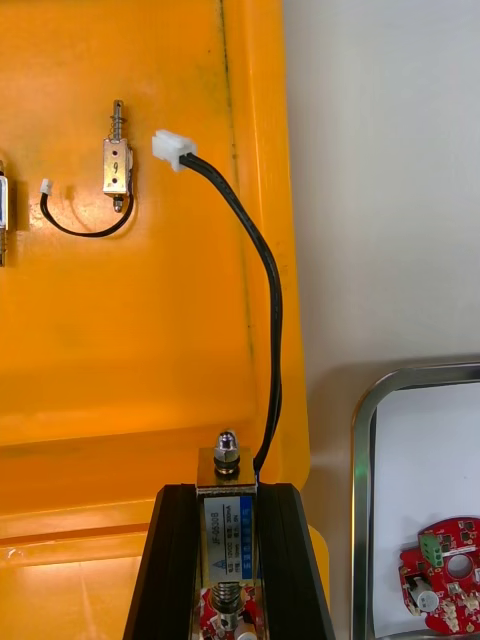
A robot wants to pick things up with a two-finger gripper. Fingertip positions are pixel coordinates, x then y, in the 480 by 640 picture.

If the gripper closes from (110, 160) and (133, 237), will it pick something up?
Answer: No

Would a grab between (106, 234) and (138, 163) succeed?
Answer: No

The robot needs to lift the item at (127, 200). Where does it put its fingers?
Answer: [[89, 167], [153, 176]]

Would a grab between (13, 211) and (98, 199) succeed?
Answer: Yes

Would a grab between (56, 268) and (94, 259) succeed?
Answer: No

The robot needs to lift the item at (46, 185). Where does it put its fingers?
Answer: [[33, 209], [78, 205]]

